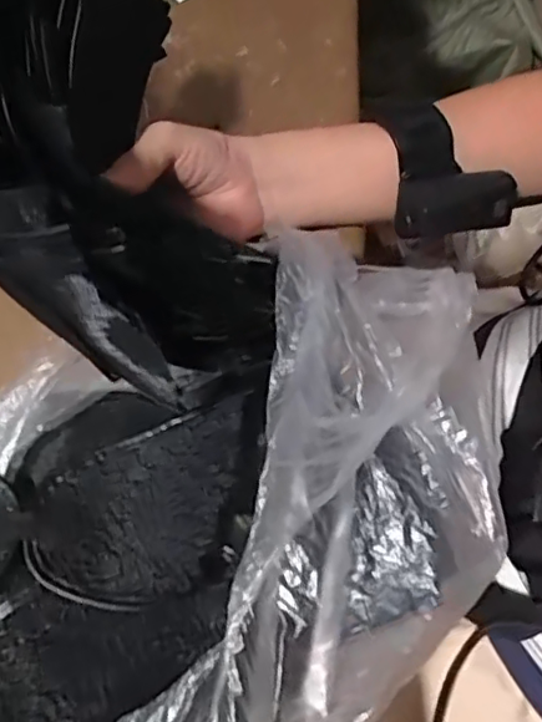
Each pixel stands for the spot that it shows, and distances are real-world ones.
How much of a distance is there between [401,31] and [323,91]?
2.363 ft

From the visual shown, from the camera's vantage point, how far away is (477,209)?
15.20 inches

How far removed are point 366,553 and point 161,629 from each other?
9.5cm

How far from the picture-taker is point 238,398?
0.346 m

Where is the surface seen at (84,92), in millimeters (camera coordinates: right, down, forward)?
(-90, -129, 319)

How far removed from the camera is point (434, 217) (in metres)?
0.374

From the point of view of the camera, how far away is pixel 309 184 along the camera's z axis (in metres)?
0.401

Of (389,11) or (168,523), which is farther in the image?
(389,11)

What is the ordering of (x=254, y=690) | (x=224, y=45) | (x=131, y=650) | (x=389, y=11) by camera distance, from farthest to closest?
(x=389, y=11) > (x=224, y=45) > (x=131, y=650) > (x=254, y=690)

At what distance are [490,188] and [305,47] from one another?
0.196 metres

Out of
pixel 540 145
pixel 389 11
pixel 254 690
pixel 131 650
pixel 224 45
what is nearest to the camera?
pixel 254 690

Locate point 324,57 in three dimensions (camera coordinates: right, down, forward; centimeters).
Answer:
(4.0, -22.2, 49.0)

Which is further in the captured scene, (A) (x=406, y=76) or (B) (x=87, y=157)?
(A) (x=406, y=76)

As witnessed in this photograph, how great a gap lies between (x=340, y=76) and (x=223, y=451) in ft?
0.970

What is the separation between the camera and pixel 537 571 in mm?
399

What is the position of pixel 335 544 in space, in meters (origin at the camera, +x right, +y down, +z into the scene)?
(0.026, 0.074, 0.295)

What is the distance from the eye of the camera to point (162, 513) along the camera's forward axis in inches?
13.03

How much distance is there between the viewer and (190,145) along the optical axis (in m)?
0.363

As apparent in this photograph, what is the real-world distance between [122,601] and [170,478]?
2.25 inches

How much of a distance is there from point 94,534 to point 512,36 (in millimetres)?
1039

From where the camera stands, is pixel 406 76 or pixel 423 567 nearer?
pixel 423 567

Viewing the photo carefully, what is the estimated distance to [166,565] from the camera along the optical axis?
31.6 cm

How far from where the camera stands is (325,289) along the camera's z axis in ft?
1.031
